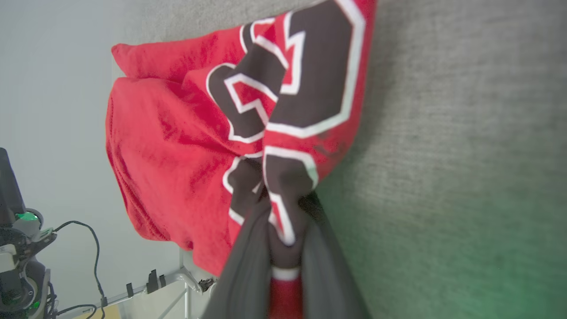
Operator: From the camera's point of view, is the spot at x=445, y=52 more than 0.1 m away? Write 1 for yes and 0 for no.
Robot: 0
Operator: Can you see the shirt? Write 1 for yes and 0 for no.
Robot: 1
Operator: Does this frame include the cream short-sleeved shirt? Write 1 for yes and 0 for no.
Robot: 0
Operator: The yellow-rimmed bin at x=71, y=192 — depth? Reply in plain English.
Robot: I can't see the yellow-rimmed bin here.
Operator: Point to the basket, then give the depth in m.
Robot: I can't spot any basket.
